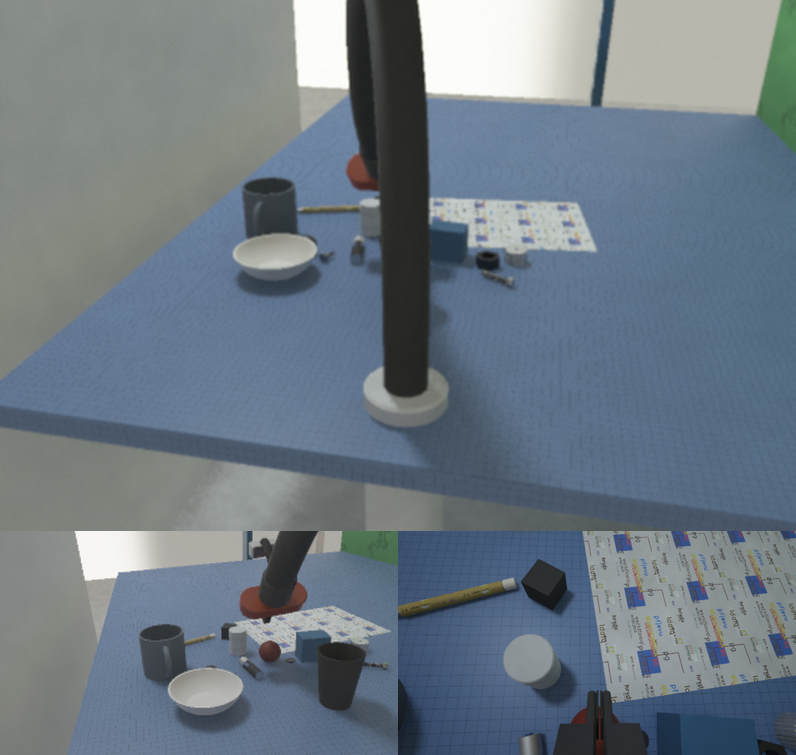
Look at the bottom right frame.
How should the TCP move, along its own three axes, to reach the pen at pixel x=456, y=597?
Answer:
14.0 cm left / 4.1 cm up / 10.8 cm forward
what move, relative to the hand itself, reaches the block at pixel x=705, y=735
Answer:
7.4 cm right / 3.8 cm down / 1.1 cm forward
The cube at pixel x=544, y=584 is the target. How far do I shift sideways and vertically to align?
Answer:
5.0 cm left / 5.4 cm up
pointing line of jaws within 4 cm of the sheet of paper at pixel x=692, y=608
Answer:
No
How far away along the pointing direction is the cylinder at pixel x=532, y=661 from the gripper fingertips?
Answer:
3.3 cm
